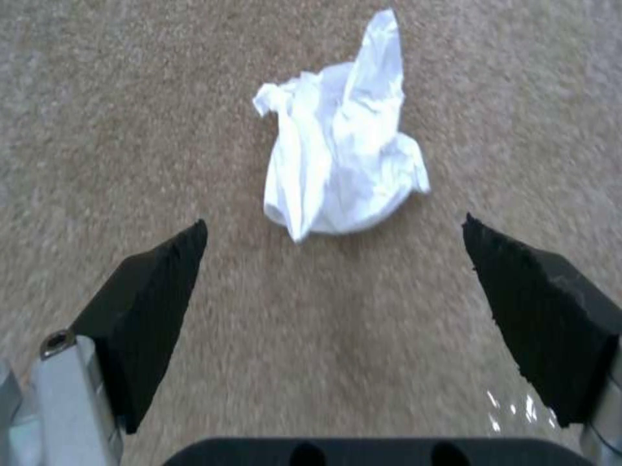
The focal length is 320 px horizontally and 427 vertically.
Let me know the depth of point (454,410). Give it in inches. Number only. 5.7
How far does the camera sit from point (357,391)? Give it in inches. Number only. 5.5
Is point (203,41) nearer to the camera than point (28,334), or the other way round? point (28,334)
What's the as-the-crow-flies distance from point (562,196) to point (341,313)? Give it in inches. Number only. 5.2
